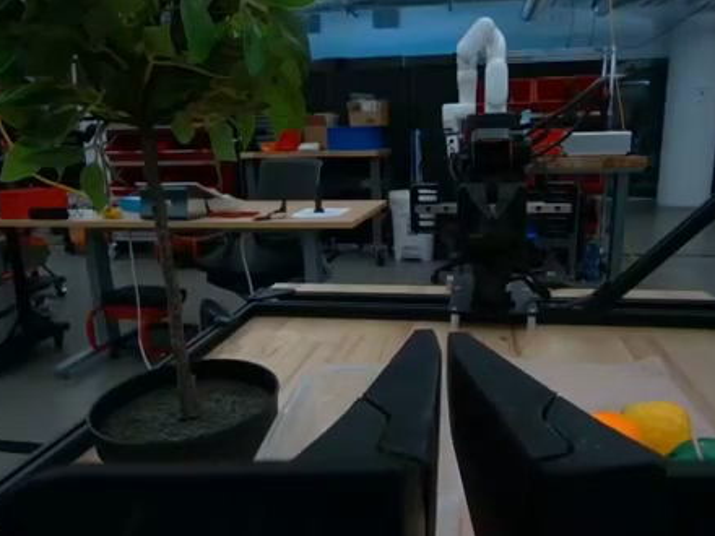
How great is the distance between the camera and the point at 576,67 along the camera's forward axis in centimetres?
461.7

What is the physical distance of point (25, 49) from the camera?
0.276 meters

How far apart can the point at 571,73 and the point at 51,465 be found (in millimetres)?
5135

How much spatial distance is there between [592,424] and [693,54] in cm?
547.0

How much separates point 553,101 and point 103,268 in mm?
3849

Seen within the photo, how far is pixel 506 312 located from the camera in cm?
74.5

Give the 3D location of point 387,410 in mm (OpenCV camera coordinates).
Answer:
(4, 19, 71)

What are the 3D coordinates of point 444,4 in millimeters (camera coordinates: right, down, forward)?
(766, -2323, 4561)

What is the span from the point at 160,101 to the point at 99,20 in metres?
0.048

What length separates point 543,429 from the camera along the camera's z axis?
2.50 inches

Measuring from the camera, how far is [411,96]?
4067 mm

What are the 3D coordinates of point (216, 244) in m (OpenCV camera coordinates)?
(-0.788, -0.133, 3.031)

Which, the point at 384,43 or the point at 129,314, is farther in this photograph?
the point at 384,43

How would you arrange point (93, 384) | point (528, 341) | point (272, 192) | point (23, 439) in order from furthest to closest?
point (272, 192), point (93, 384), point (23, 439), point (528, 341)

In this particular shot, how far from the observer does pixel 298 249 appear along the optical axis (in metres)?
2.791

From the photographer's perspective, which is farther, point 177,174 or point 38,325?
point 177,174

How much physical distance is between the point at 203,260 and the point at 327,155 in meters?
1.057

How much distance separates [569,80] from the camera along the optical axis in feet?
14.842

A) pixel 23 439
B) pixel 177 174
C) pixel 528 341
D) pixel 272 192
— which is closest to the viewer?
pixel 528 341

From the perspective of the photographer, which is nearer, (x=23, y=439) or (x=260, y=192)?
(x=23, y=439)

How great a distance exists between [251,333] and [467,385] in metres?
0.683

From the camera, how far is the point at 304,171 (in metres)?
3.084

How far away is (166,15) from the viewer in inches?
10.92
